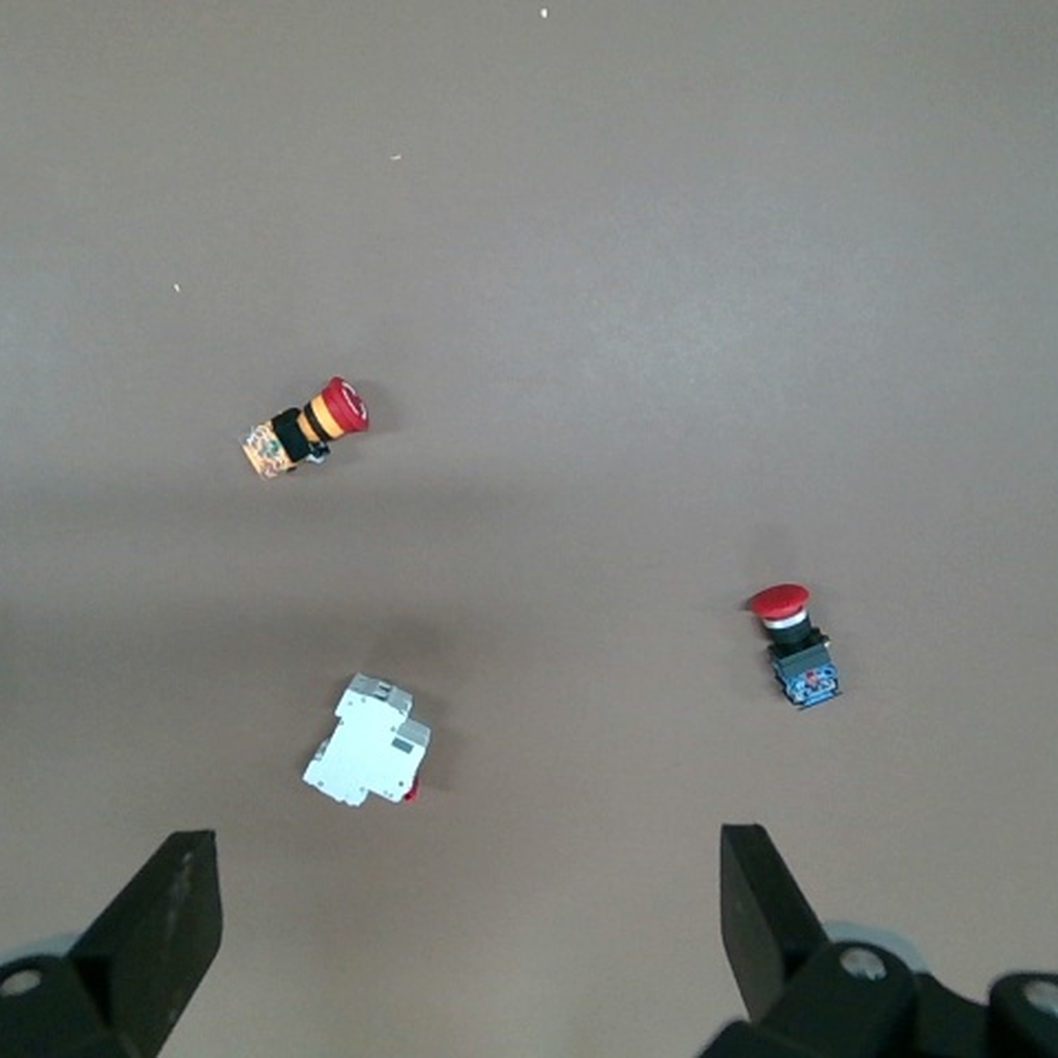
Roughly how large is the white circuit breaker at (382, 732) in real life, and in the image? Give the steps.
Actual size ≈ 8.3 cm
Opposite edges: (348, 803), (403, 690)
Size in the image = √((403 − 348)² + (803 − 690)²) = 126 px
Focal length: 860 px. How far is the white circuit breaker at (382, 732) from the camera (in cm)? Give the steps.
Distance from the camera = focal length × actual size ÷ size in the image = 860 × 8.3 ÷ 126 = 56.7 cm
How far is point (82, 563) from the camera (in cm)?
58.7
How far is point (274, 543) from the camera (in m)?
0.582
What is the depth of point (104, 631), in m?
0.594
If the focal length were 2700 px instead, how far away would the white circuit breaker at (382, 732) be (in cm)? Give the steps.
Distance from the camera = focal length × actual size ÷ size in the image = 2700 × 8.3 ÷ 126 = 177.9 cm
